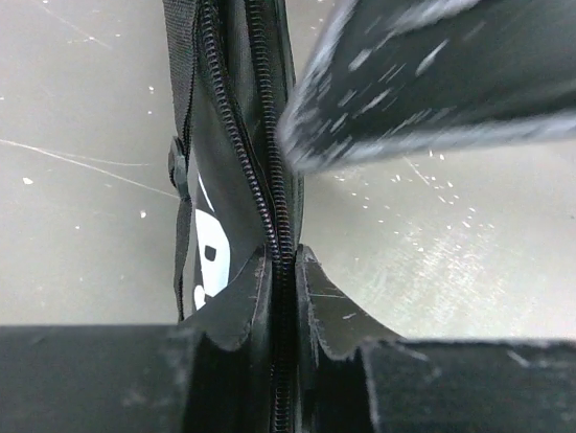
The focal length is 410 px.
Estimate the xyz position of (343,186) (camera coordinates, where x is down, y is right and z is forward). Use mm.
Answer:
(-23, 42, 311)

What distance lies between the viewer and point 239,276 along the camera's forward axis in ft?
0.366

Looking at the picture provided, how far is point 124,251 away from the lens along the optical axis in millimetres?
291

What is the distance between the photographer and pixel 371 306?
11.72 inches

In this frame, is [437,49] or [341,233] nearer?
[437,49]

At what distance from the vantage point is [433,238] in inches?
12.16

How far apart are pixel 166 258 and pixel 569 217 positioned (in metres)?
0.310

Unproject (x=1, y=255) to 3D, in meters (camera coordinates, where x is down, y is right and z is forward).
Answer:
(0.028, -0.203, 0.284)

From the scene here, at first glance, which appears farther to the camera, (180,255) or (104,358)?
(180,255)

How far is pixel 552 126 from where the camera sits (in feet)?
0.204

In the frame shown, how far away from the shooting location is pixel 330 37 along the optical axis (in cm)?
7.4

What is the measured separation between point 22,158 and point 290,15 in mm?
237

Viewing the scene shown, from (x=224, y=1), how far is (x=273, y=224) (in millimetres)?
80

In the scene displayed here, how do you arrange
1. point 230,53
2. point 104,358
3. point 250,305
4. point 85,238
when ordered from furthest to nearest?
1. point 85,238
2. point 230,53
3. point 250,305
4. point 104,358

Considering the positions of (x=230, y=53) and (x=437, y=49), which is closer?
(x=437, y=49)

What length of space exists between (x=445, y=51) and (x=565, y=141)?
13.04 inches

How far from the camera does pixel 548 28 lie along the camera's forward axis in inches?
2.42

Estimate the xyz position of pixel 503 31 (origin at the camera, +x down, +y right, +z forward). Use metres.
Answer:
(-0.029, 0.034, 0.064)

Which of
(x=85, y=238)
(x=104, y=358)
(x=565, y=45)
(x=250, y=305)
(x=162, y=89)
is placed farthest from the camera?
(x=162, y=89)

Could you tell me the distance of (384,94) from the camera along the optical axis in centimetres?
7.5

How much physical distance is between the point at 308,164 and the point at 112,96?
27.5 cm

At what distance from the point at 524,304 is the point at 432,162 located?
0.413ft

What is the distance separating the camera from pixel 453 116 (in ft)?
0.235
